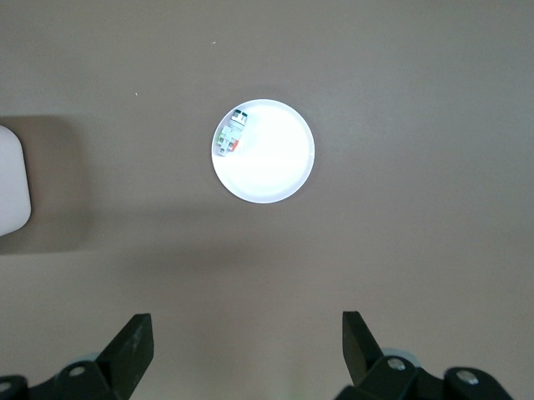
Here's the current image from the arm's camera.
Measured from the camera, the pink plate is 59.4 centimeters away.
Measured across, the pink plate comes to 18.5 centimeters.
